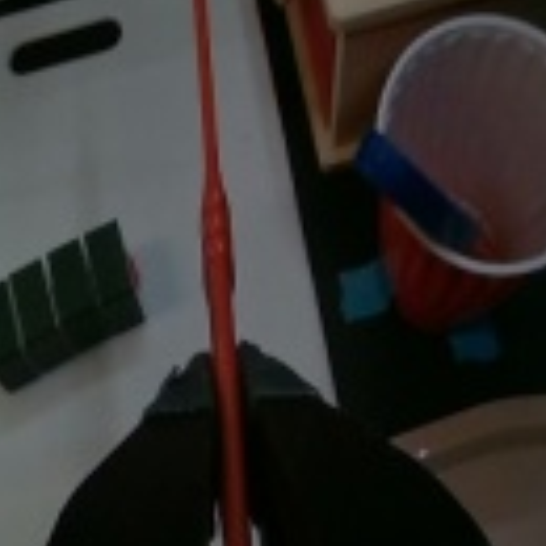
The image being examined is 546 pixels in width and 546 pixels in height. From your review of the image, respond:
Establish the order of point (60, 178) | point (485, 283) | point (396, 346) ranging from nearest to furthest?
point (485, 283) → point (396, 346) → point (60, 178)

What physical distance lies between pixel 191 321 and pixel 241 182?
7.3cm

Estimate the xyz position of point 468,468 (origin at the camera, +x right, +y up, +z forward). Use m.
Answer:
(0.099, -0.075, 0.347)

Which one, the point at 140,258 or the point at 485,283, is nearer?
the point at 485,283

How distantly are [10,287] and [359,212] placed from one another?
0.659 ft

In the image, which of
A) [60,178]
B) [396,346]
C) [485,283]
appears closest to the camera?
[485,283]

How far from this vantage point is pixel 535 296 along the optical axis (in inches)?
14.82

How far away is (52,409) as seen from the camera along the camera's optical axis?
359 millimetres

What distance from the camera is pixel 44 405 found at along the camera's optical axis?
1.180ft

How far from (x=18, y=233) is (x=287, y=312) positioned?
0.170 meters

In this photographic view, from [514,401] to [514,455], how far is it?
2.1 cm

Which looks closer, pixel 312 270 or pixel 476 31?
pixel 476 31

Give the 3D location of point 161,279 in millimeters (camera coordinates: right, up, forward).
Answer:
(-66, -3, 383)

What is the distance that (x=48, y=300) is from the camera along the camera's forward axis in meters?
0.342

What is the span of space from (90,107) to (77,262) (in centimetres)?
10.7

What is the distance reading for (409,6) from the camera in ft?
0.995

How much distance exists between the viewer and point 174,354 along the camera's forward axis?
36.8 cm

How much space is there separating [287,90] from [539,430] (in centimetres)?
20.7

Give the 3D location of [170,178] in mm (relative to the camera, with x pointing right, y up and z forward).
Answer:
(-64, 43, 404)

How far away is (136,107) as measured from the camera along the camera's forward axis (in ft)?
1.381

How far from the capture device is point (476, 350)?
36.7cm

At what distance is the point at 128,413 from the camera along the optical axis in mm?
359
